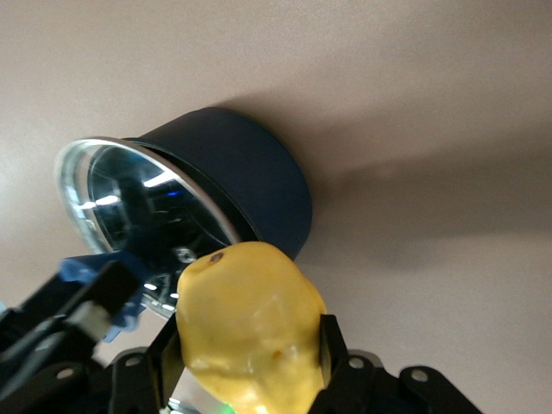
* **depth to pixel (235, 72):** 25 centimeters
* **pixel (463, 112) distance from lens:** 19 centimeters
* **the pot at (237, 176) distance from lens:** 22 centimeters
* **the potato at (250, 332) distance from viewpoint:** 13 centimeters
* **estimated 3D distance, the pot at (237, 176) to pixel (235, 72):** 9 centimeters
